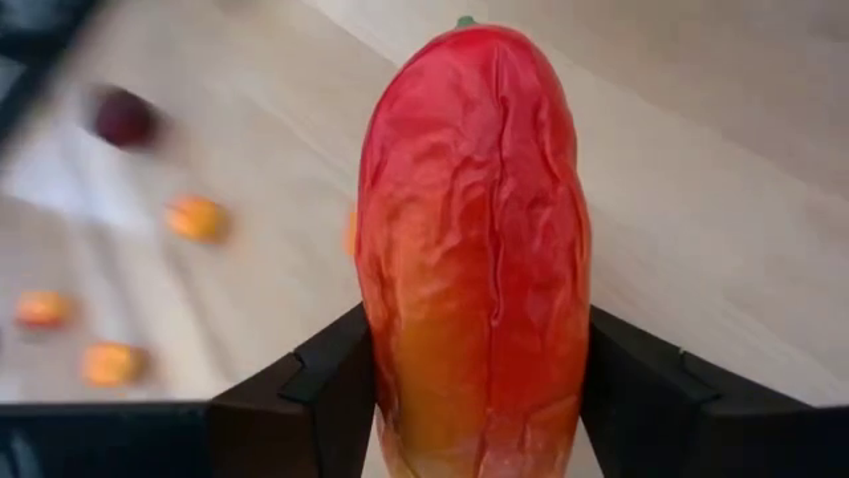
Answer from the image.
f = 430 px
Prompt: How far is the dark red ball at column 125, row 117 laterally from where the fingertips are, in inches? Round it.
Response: That's 9 in left.

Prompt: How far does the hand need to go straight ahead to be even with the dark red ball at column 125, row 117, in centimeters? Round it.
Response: Close to 24 cm.

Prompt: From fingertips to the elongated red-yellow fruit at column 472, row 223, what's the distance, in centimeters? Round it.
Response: About 4 cm from the elongated red-yellow fruit at column 472, row 223.

